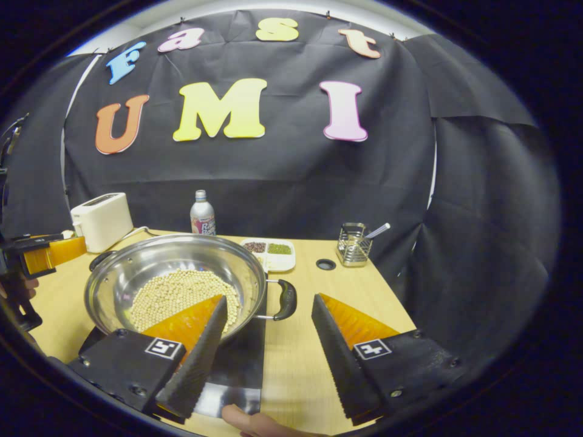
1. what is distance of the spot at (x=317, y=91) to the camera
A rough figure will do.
About 608 millimeters.
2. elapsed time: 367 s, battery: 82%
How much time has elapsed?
367 s
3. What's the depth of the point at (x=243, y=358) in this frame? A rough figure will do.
The depth is 198 millimeters.
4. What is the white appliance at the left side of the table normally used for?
Toasting bread
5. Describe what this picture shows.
A gripper with orange and black fingers is held over a wooden table with a metal pan of pale round beans, a white toaster, a bottle and small containers, in front of a black cloth backdrop with colourful letters.
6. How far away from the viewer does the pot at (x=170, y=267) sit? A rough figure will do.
It's about 322 millimeters away.
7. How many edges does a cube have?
12
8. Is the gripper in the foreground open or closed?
Open
